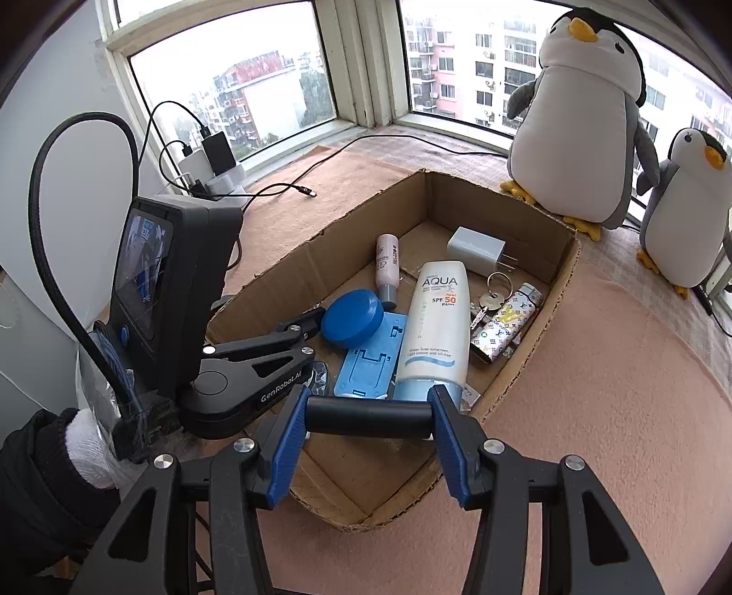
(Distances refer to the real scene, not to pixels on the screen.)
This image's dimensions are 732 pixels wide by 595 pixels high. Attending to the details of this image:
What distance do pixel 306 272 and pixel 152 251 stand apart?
0.462 feet

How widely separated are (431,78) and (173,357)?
2.005ft

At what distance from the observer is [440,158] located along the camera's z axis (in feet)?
1.36

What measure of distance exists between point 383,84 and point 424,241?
42.9cm

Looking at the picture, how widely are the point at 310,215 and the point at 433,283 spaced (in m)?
0.20

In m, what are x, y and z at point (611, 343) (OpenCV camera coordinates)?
(0.222, 0.037, 0.183)

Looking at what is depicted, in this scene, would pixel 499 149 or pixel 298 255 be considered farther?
pixel 499 149

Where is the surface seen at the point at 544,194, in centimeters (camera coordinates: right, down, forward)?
(22.1, -13.3, 28.7)

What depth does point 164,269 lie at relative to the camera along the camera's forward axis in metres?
0.08

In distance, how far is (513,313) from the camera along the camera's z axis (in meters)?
0.20

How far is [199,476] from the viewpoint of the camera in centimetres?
6.0

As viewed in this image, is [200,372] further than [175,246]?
Yes

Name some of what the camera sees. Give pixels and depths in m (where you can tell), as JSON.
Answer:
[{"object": "black cylinder", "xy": [369, 416], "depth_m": 0.103}, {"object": "cardboard box", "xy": [558, 284]}]

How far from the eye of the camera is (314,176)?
41.8cm

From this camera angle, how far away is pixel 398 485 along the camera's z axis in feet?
0.49

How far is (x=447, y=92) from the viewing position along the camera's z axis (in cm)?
43.5

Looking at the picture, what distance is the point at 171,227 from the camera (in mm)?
86

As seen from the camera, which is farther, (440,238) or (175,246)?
(440,238)
